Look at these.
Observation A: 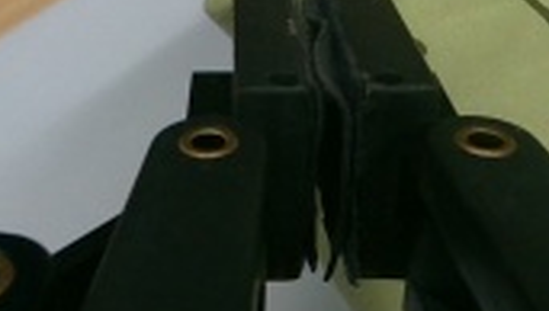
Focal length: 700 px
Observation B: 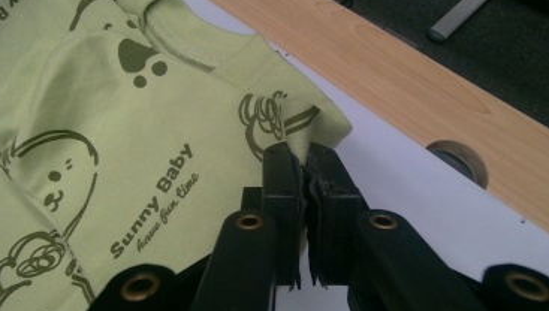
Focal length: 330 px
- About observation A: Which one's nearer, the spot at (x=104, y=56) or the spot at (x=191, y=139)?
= spot at (x=191, y=139)
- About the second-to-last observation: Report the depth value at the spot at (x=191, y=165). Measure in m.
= 0.07
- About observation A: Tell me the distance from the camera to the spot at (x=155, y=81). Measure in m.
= 0.22
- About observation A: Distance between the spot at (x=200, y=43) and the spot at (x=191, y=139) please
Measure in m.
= 0.15
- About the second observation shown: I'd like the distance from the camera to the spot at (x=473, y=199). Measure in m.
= 0.21
